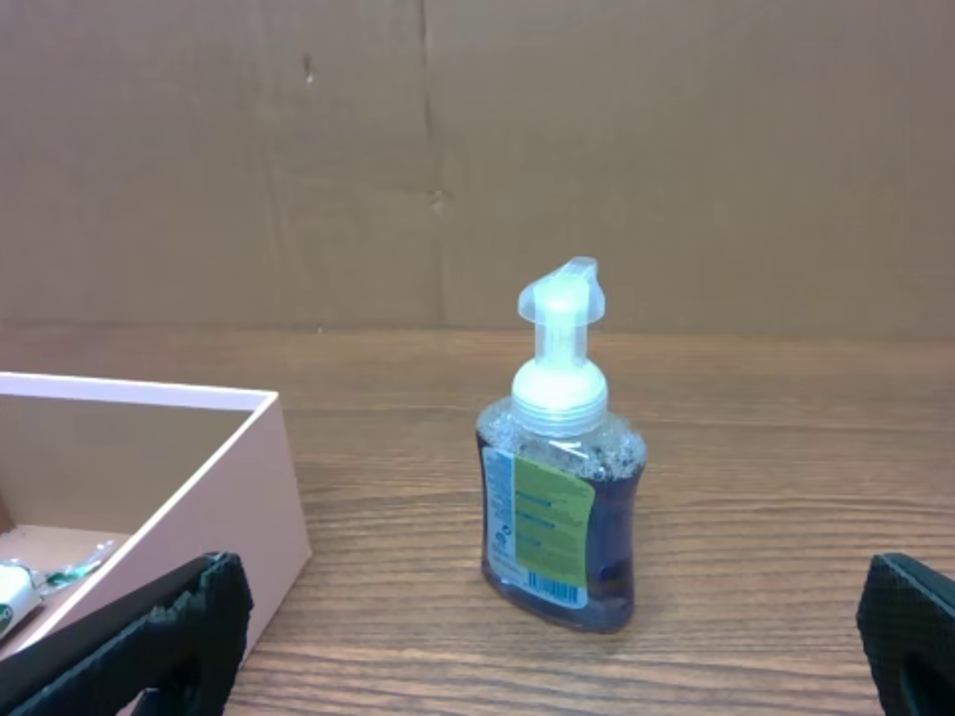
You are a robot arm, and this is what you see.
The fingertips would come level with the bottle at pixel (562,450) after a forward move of 163 millimeters.
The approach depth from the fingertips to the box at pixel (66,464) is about 216 millimeters.
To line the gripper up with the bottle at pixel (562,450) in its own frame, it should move 6 millimeters to the right and 80 millimeters down.
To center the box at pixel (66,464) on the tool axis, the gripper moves 261 millimeters to the left and 126 millimeters down.
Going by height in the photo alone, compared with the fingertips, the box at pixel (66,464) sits higher.
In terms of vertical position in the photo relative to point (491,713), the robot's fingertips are further up.
